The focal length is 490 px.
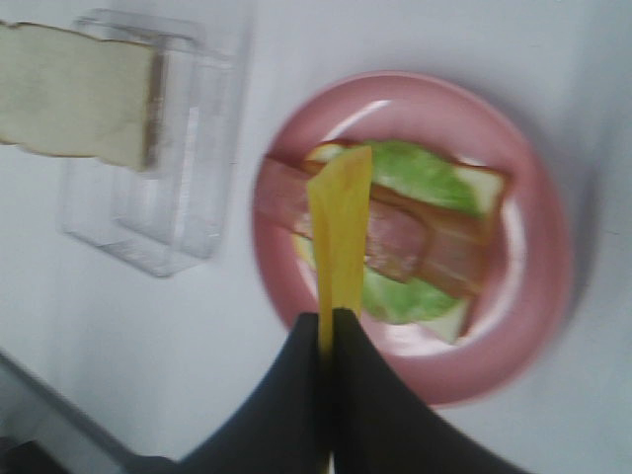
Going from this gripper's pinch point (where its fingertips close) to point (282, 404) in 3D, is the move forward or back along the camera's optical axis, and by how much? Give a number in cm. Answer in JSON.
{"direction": "back", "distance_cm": 4.3}

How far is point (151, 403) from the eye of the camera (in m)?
0.472

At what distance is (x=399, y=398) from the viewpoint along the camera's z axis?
78mm

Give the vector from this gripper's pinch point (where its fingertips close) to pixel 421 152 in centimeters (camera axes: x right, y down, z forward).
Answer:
(6.3, -7.1, 17.6)

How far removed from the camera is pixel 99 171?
0.472m

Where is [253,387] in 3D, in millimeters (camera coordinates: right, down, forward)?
(-52, 139, 409)

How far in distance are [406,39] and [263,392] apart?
29.3cm

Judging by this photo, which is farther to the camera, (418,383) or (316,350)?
(418,383)

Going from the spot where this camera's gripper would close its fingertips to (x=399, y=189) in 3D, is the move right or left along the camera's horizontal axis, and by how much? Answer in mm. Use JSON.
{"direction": "right", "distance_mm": 51}

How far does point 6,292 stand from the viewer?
22.81 inches

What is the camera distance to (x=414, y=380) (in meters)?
0.321

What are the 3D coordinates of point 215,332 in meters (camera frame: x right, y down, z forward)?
(-0.086, 0.097, 0.424)

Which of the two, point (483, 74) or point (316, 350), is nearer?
point (316, 350)

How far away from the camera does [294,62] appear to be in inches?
14.40

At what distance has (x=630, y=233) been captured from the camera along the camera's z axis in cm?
27.3

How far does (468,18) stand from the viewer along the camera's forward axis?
0.307 m

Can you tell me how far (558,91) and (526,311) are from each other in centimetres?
12.8

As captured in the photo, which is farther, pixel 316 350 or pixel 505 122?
pixel 505 122

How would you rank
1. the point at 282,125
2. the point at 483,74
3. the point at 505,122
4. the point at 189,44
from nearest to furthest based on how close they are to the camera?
the point at 505,122, the point at 483,74, the point at 282,125, the point at 189,44

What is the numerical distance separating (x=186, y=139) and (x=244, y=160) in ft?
0.202

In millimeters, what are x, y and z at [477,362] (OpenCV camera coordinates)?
(99, 88, 305)

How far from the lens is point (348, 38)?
0.345 metres

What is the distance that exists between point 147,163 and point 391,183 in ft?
0.781

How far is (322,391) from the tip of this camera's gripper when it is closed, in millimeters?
23

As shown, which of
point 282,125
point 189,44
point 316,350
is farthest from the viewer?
point 189,44

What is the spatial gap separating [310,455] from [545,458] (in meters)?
0.294
